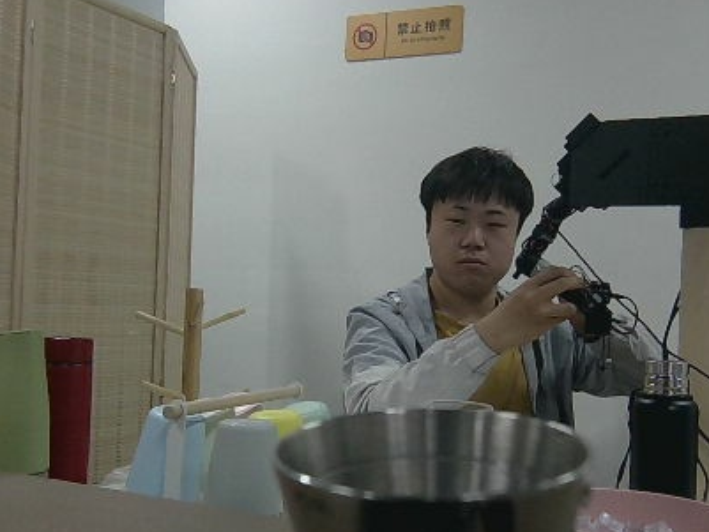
> Report the depth value at the surface at [568, 68]. Answer in a sentence.
Its depth is about 2.49 m.
> The surface at [568, 68] and the surface at [457, 239]: distance? Answer in a sentence.
My estimate is 1.26 m.
> How much distance separates the camera from the surface at [457, 239]? Answer in a sentence.
It's 1.45 m away.
> Between the surface at [485, 60] and the surface at [483, 324], what's the distance? Tell me briefly.
Approximately 1.58 m.
> does the surface at [483, 324] sit closer to the lens than the surface at [264, 34] does
Yes
